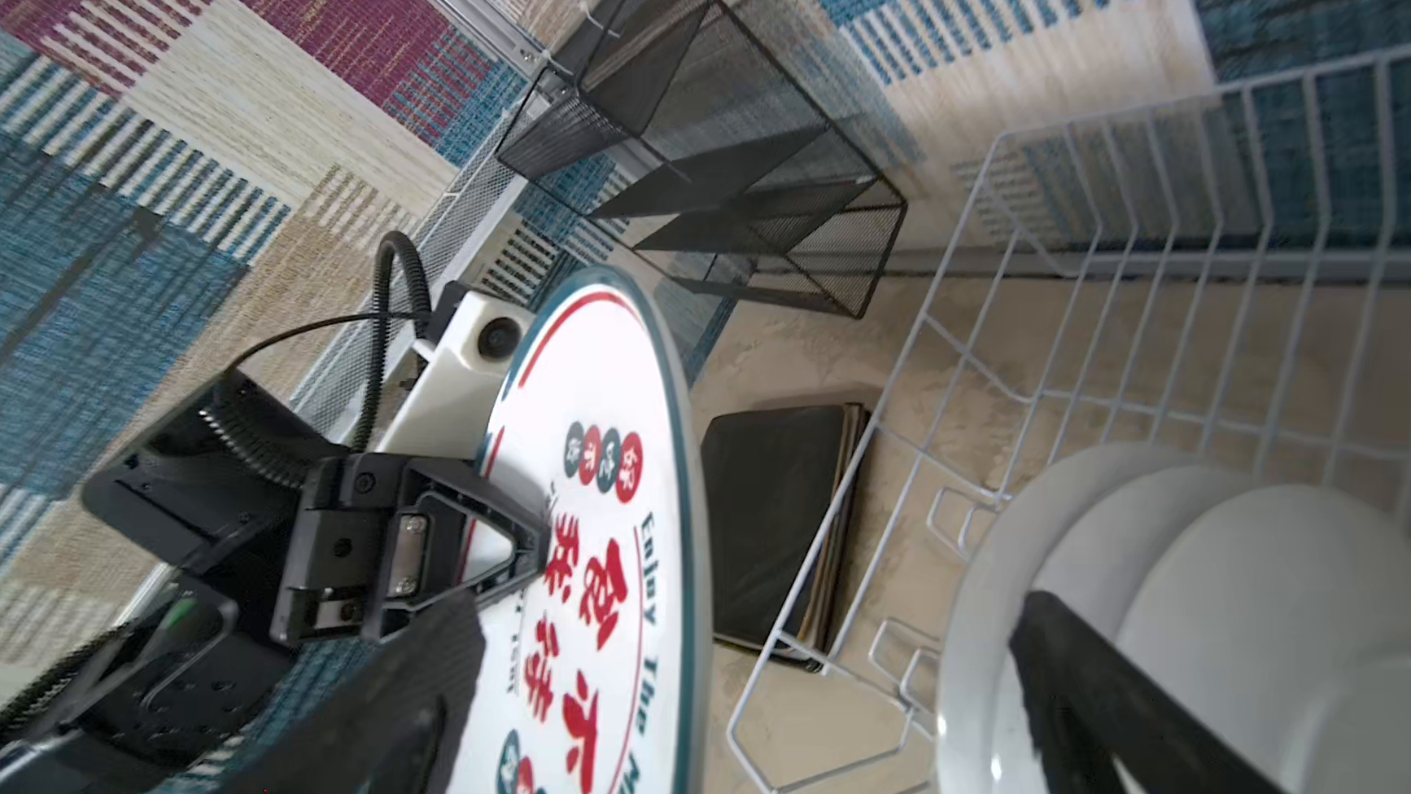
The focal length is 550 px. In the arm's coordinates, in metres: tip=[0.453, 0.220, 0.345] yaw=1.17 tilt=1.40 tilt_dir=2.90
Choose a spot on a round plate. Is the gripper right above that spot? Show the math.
Round plate: pixel (591, 690)
Spot straight below the gripper: below the image
Error right in the image: about -0.072 m
Error up in the image: about 0.012 m
Image right, in the arm's axes = (cos(yaw), sin(yaw)) = (cos(1.17), sin(1.17)) = (0.390, 0.921)
Image up, in the arm's axes = (-sin(yaw), cos(yaw)) = (-0.921, 0.390)
Move = error right * image right + error up * image up = -0.072 * (0.390, 0.921) + 0.012 * (-0.921, 0.390) = (-0.039, -0.062) m
Goal = tip + move = (0.453, 0.220) + (-0.039, -0.062) = (0.414, 0.158) m
Distance to move = sqrt((-0.039)^2 + (-0.062)^2) = 0.073 m
Lined up (within 0.02 m)? 0.073 >= 0.02, so no
